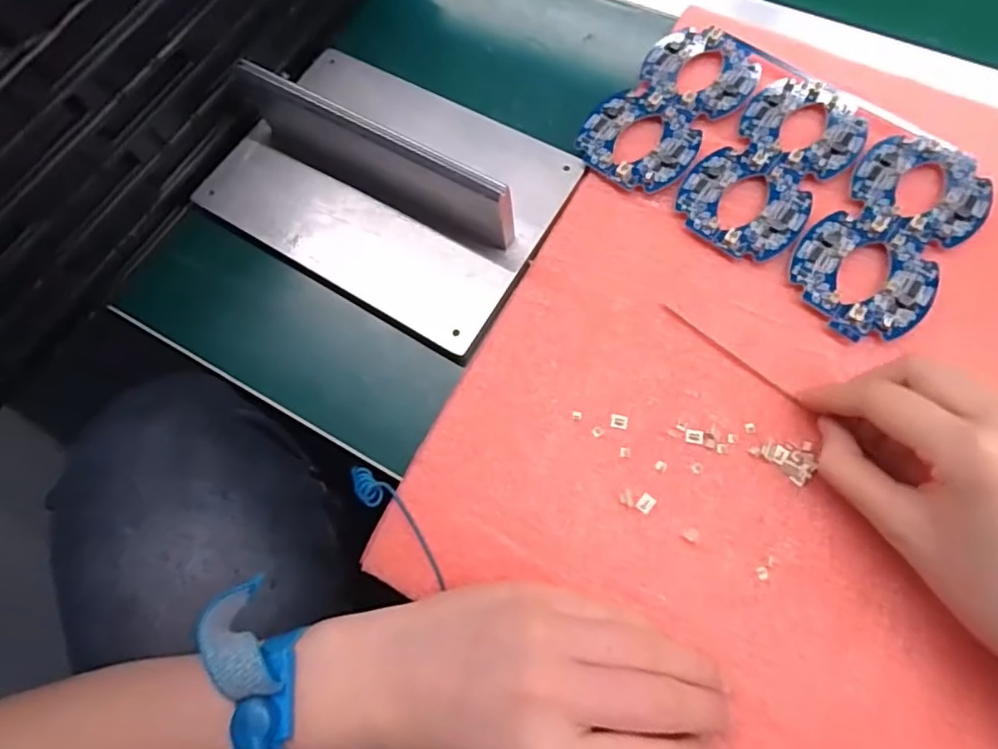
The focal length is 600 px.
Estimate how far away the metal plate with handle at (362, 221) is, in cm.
34.4
